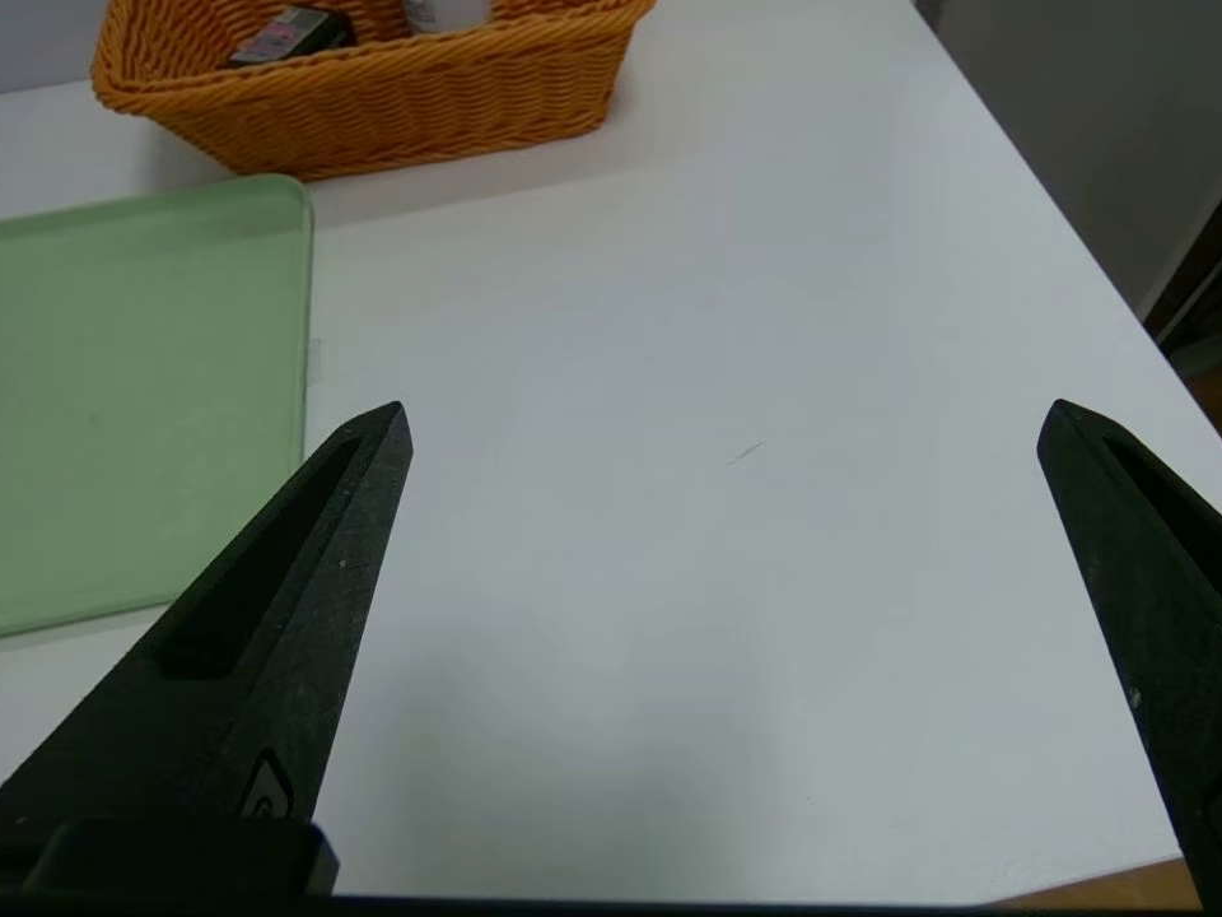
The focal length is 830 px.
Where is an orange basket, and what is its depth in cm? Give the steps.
Location: (377, 88)
Endpoints: (94, 91), (614, 91)
Size in the image = 614 - 94 = 520 px
True size ≈ 26.2 cm
Distance = focal length × true size / size in the image = 830 × 26.2 / 520 = 41.8 cm
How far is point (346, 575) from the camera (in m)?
0.10
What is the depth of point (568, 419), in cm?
38.0
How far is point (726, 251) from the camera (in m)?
0.43
